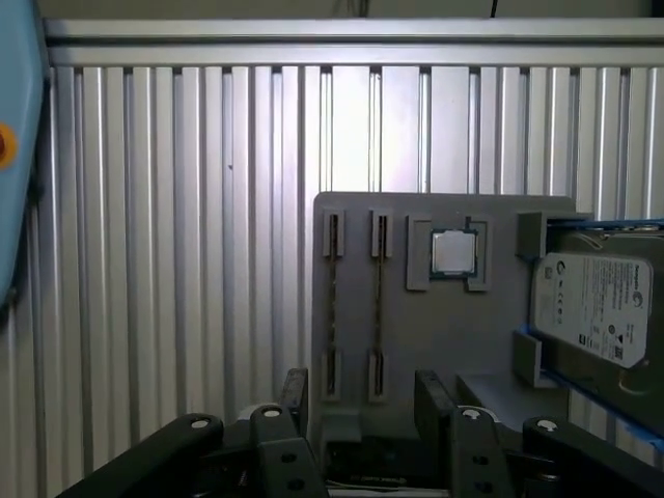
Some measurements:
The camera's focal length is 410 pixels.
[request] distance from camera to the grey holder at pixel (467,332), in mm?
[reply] The grey holder at pixel (467,332) lies at roughly 324 mm from the camera.
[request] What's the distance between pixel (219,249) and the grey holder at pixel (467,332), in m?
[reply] Between pixel (219,249) and the grey holder at pixel (467,332), the distance is 0.208 m.
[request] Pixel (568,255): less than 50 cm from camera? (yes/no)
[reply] Yes.
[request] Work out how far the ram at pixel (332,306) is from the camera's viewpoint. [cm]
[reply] The estimated depth of the ram at pixel (332,306) from the camera is 32.2 cm.
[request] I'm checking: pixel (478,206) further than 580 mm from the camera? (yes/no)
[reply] No.
